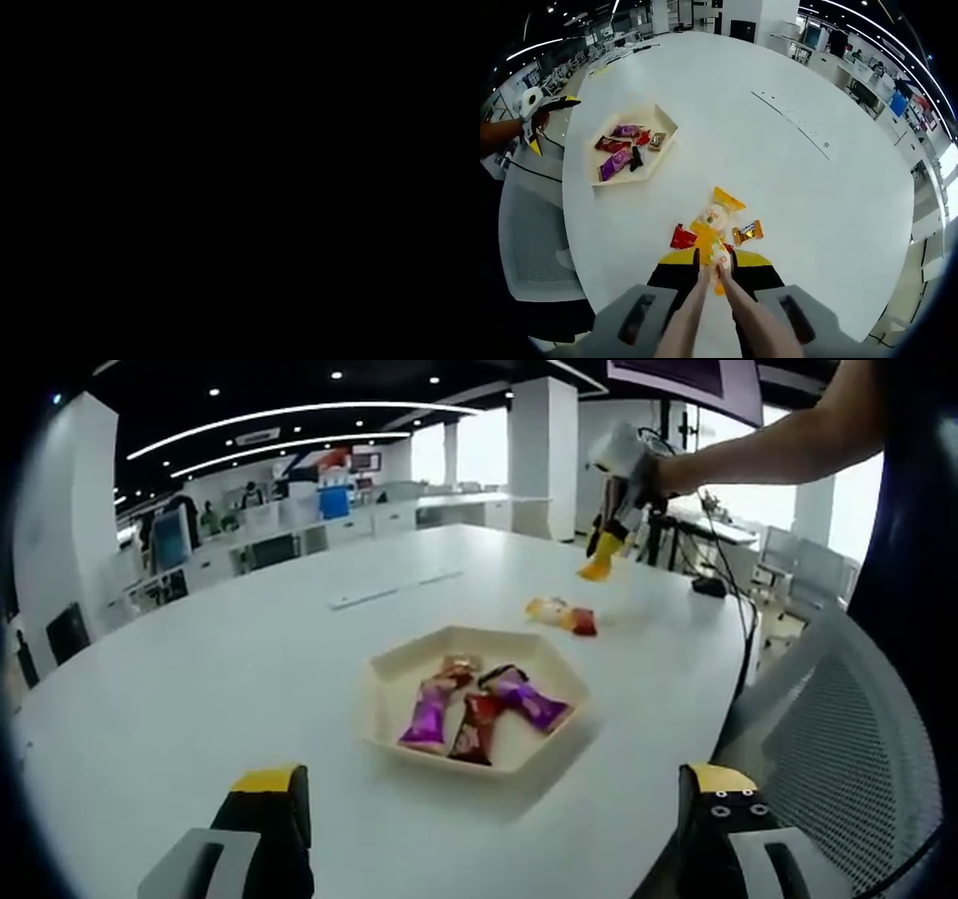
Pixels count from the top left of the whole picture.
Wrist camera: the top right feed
**Question:** Give me the depth of the tray located at 663,123.
**Answer:** Roughly 307 millimetres.

**Question:** Quick check: how far is the tray located at 663,123 from the red packet located at 681,237?
**Answer:** Roughly 236 millimetres.

**Question:** What's the camera depth reading for the red packet located at 681,237?
**Answer:** Roughly 202 millimetres.

**Question:** what is distance of the point at 604,128 to the camera
**Answer:** Roughly 288 millimetres.

**Question:** What's the camera depth reading for the point at 649,144?
**Answer:** Roughly 283 millimetres.

